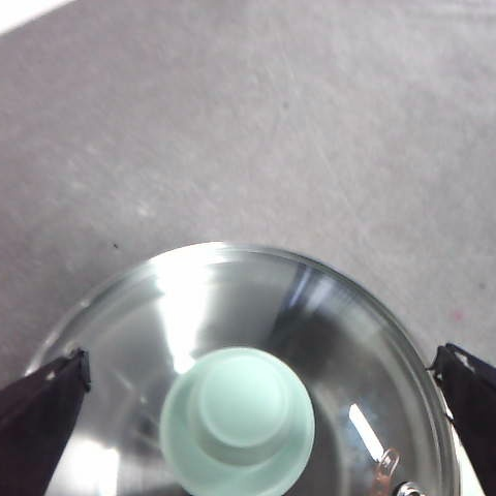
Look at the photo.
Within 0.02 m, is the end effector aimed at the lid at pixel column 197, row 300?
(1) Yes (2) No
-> 2
